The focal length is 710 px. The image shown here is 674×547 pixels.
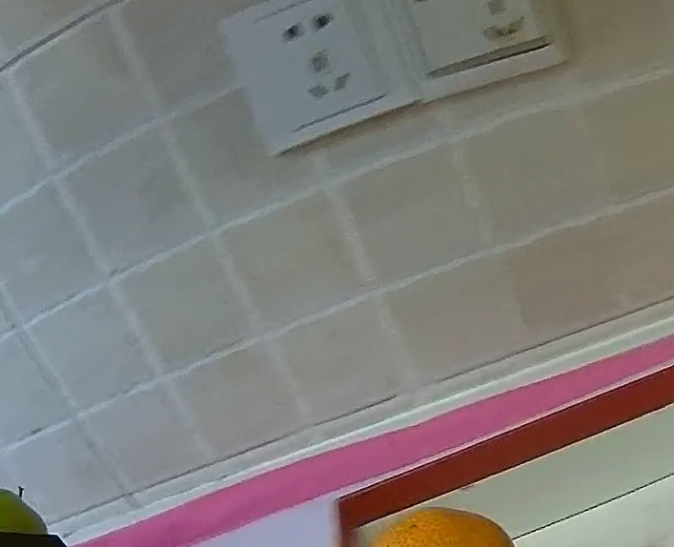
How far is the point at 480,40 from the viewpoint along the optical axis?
1.250 feet

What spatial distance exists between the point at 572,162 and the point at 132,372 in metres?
0.310

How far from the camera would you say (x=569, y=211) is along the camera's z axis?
1.379 feet

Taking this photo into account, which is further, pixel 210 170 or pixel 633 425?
pixel 210 170

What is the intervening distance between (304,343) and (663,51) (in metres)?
0.286

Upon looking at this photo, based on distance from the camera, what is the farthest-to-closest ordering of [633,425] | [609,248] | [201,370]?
[201,370]
[609,248]
[633,425]

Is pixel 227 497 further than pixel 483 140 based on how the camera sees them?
Yes

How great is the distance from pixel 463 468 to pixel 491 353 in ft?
0.435

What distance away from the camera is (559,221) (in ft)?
1.385

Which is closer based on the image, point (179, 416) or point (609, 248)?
point (609, 248)

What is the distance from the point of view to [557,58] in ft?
1.258

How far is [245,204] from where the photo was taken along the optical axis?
1.390ft

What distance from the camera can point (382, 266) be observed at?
43.6 centimetres

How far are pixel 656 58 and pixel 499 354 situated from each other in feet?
0.701

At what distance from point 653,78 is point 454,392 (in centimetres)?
23.8

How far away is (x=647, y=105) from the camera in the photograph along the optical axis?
395 mm

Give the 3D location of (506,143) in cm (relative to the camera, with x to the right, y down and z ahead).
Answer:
(9.6, -7.8, 40.8)

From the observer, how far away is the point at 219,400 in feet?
1.544

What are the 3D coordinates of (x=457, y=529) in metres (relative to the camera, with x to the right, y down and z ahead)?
(0.022, 0.047, 0.124)

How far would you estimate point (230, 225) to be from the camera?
0.428 m

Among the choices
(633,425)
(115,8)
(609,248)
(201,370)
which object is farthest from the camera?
(201,370)

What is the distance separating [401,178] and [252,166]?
3.43 inches

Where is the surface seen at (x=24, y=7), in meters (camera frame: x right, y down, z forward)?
(-0.189, -0.164, 0.382)
